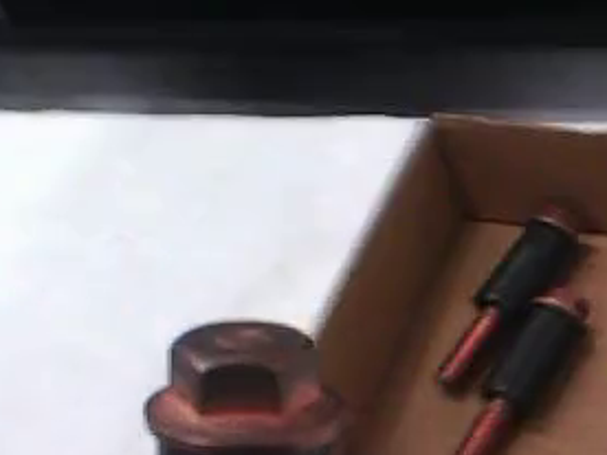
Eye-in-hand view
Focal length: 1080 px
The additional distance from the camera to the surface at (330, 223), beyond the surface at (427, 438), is ten centimetres.
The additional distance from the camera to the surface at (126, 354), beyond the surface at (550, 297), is seven centimetres.
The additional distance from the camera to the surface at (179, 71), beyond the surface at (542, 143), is twenty-three centimetres.
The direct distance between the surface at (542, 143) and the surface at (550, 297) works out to six centimetres.
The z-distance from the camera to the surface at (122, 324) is forty-eight centimetres.
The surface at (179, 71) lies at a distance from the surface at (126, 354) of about twenty-three centimetres.
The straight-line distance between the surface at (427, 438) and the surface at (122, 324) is sixteen centimetres.
